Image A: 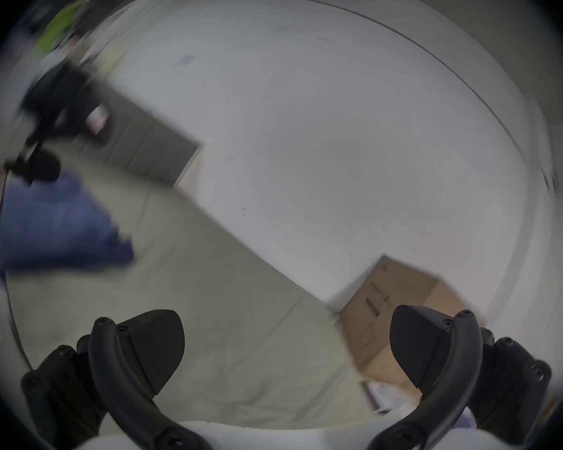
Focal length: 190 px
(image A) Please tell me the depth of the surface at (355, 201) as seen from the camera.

114.2 centimeters

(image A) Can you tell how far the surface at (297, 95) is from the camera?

119.5 centimeters

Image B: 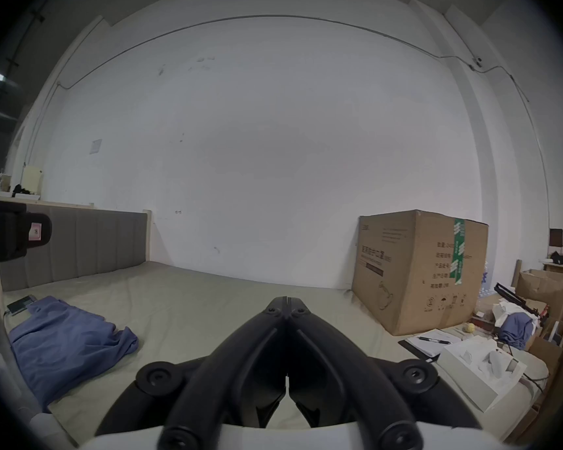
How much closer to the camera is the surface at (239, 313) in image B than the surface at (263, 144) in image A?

52.7 centimeters

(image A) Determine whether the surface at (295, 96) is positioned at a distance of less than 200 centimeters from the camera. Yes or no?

yes

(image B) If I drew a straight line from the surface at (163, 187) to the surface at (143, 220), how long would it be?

29.6 centimeters

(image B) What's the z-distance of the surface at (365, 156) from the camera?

117.5 centimeters

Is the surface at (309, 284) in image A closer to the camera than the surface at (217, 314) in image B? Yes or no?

no

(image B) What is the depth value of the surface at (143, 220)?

112.8 centimeters

